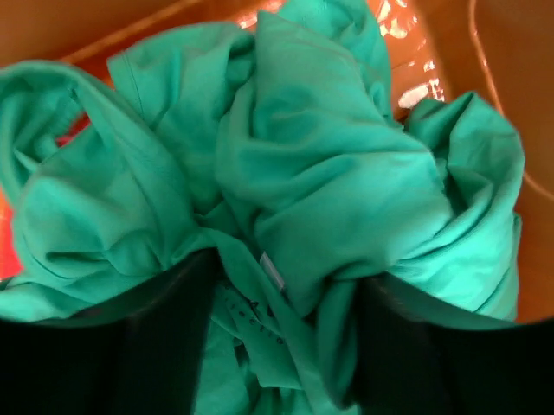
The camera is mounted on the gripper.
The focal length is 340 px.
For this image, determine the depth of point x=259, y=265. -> 12.0 cm
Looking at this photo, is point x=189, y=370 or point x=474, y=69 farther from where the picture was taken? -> point x=474, y=69
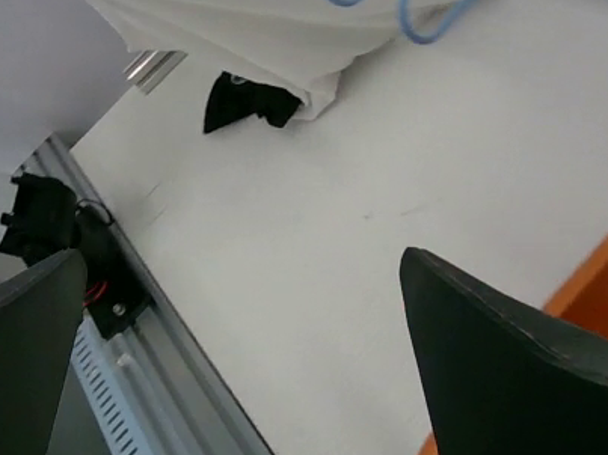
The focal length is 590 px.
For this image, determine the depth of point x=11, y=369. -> 10.0 cm
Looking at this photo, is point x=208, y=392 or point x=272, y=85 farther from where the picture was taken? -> point x=272, y=85
